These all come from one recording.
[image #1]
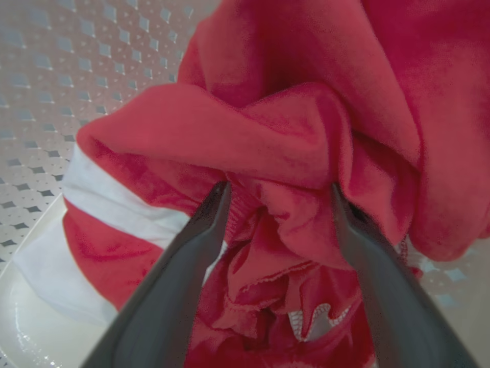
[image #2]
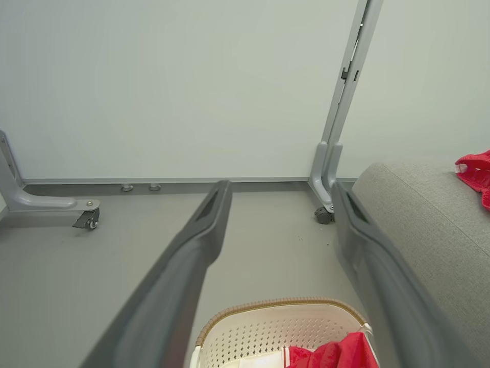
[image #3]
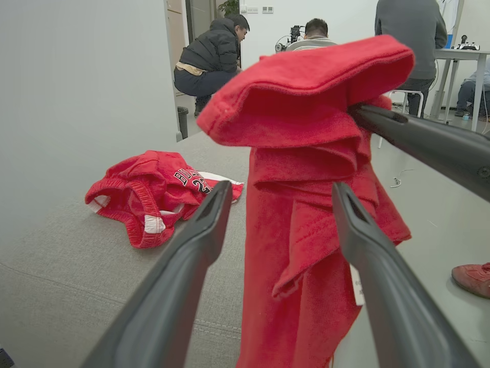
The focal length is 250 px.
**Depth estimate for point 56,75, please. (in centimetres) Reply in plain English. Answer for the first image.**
The depth of point 56,75 is 11.7 cm.

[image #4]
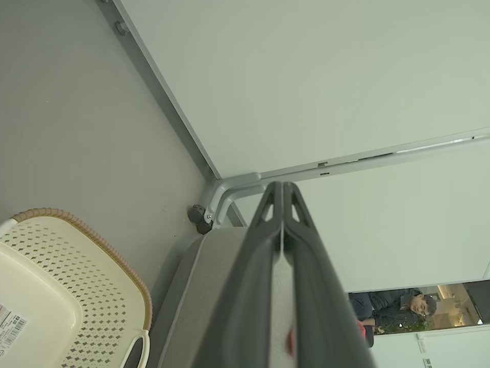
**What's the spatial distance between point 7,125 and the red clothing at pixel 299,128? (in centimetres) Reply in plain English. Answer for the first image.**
Going straight from point 7,125 to the red clothing at pixel 299,128 covers 12.6 cm.

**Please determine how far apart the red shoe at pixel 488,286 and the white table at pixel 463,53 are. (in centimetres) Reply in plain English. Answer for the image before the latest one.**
As the crow flies, the red shoe at pixel 488,286 to the white table at pixel 463,53 is 185.1 cm.

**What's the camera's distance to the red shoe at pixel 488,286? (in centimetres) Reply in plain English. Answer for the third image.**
From the lens, the red shoe at pixel 488,286 is about 59.9 cm away.

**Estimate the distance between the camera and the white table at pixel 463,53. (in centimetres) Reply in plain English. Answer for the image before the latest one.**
The depth of the white table at pixel 463,53 is 159.3 cm.

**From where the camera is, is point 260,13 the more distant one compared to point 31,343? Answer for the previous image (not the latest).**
yes

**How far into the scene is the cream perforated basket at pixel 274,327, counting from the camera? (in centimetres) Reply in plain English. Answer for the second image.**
By my estimate, the cream perforated basket at pixel 274,327 is 47.6 cm from the camera.

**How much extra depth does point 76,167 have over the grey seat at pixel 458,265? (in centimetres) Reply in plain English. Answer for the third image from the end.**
The difference in camera distance, point 76,167 minus the grey seat at pixel 458,265, is 43.1 cm.

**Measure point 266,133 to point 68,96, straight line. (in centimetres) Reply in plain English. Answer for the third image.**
The segment joining point 266,133 and point 68,96 has a length of 91.0 cm.

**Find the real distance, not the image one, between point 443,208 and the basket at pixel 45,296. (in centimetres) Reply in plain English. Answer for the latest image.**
Straight-line distance, point 443,208 to the basket at pixel 45,296: 125.9 cm.

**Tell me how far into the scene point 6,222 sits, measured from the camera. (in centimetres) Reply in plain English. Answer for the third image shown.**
Point 6,222 has a depth from the camera of 69.1 cm.

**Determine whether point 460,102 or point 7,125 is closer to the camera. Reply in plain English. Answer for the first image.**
When point 460,102 and point 7,125 are compared by distance to the camera, the closer is point 460,102.

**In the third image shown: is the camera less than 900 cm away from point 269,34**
yes

